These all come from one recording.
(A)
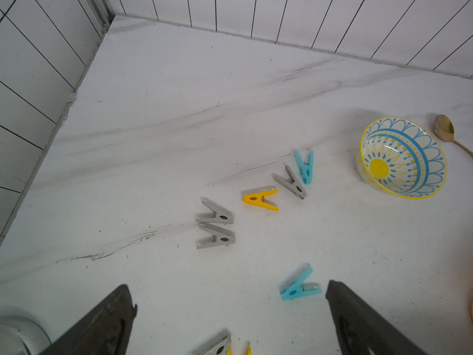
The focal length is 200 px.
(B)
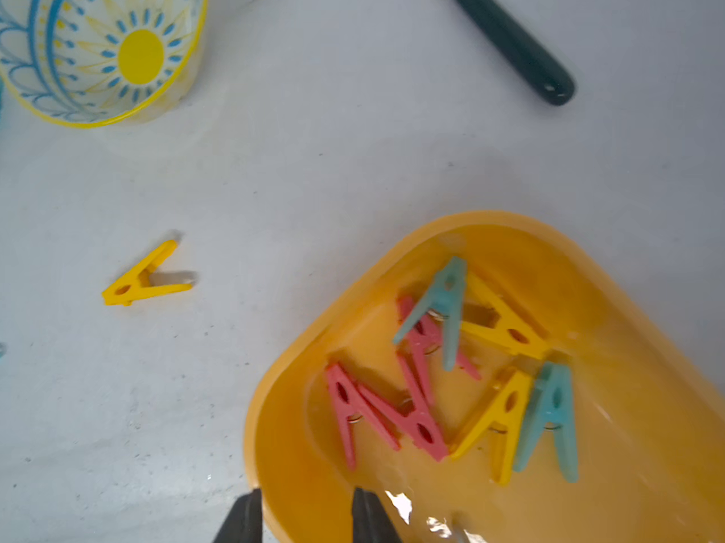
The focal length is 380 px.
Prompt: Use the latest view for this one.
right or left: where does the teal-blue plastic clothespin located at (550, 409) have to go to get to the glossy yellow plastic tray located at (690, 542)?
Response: Right

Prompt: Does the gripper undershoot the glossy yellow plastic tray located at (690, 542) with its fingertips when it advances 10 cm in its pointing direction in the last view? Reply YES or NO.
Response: NO

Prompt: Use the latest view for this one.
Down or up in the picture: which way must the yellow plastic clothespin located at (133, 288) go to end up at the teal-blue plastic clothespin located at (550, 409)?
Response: Down

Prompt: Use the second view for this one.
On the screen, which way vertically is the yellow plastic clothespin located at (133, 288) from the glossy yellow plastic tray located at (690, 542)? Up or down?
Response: Up

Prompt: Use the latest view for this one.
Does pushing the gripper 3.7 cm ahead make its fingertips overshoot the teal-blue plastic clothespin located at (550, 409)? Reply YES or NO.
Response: NO

